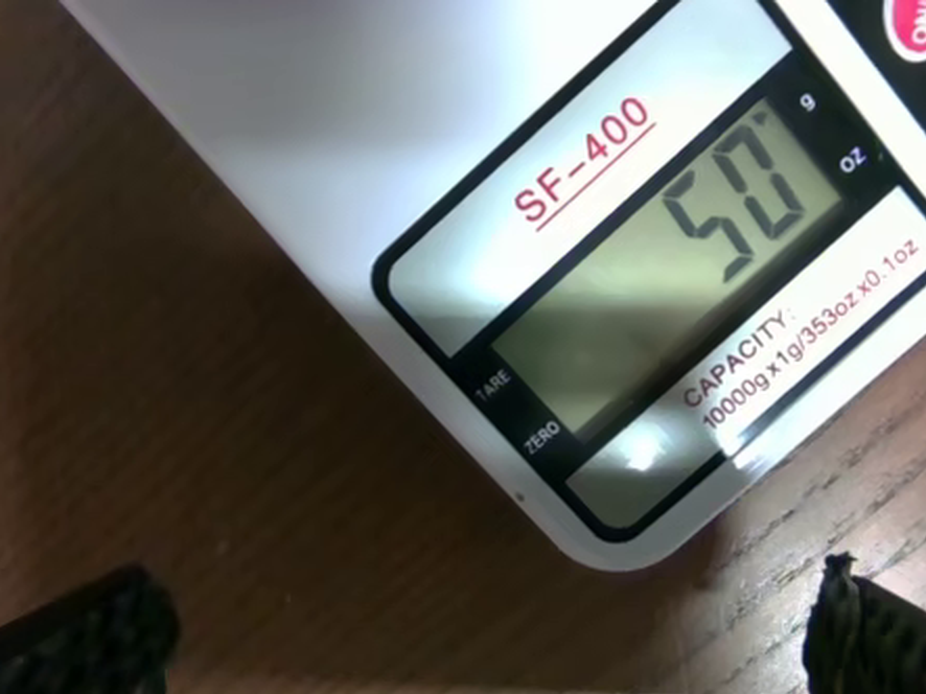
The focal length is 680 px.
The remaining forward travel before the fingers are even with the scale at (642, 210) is 2.6 cm.
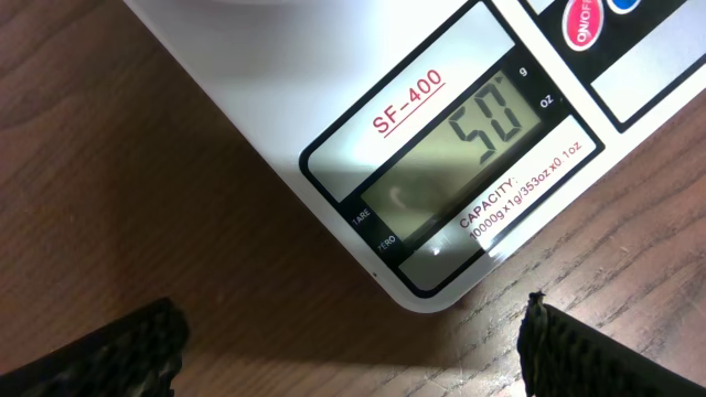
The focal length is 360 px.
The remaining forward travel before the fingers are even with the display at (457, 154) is 2.4 cm.
